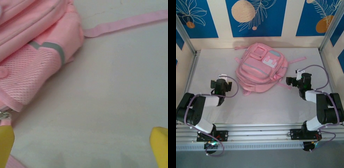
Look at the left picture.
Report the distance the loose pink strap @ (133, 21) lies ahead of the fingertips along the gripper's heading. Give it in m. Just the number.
0.211

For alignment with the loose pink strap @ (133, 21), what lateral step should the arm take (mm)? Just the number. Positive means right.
96

